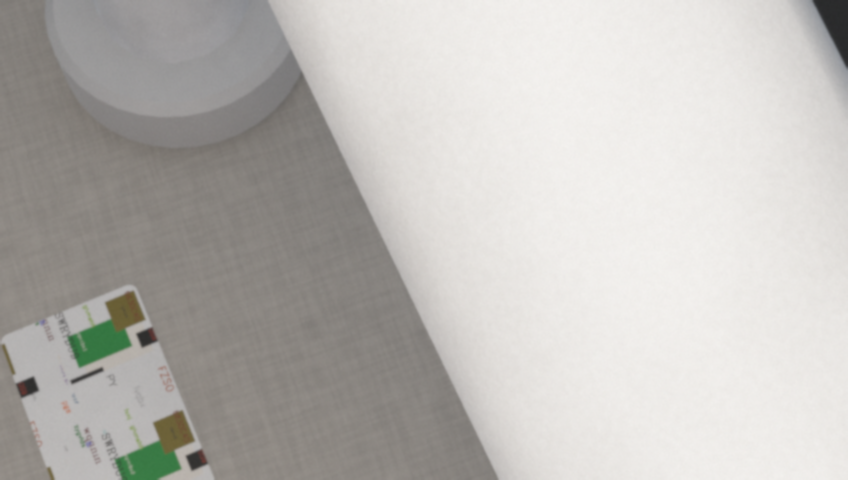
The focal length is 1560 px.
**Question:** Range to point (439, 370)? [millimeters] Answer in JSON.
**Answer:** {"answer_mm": 581}

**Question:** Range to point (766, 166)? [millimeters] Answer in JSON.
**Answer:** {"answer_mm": 163}

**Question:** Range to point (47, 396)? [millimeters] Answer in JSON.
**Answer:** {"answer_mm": 576}

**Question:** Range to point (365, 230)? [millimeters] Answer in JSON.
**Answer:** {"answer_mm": 602}

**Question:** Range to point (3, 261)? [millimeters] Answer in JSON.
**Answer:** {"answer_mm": 597}

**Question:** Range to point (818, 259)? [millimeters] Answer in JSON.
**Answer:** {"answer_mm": 162}

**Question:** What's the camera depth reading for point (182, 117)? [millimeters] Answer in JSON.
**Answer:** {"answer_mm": 587}

